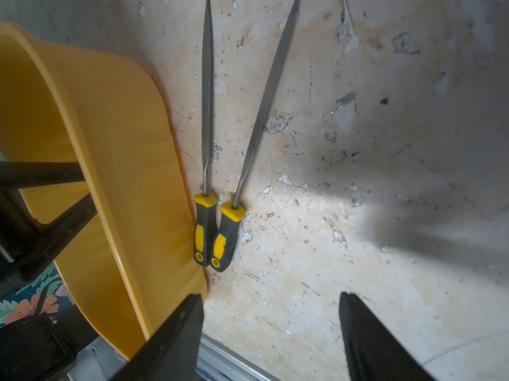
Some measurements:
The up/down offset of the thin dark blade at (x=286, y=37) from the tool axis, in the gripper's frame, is 4 inches up.
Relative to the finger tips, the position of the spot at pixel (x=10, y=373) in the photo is lower.
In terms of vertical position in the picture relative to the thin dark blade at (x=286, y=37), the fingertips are further down.
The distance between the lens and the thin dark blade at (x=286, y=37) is 4 inches.
